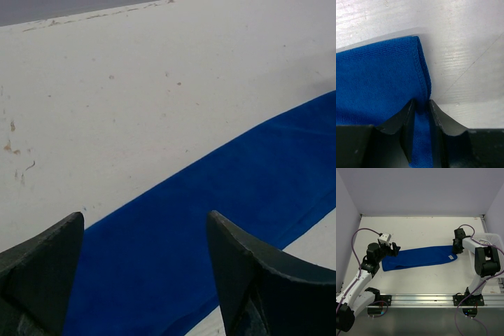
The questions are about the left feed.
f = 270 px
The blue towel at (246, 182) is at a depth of 14.7 inches.
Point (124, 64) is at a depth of 17.4 inches.
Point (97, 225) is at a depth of 12.5 inches.
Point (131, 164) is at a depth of 14.3 inches.
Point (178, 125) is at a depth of 15.9 inches.
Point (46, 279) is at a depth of 3.7 inches.
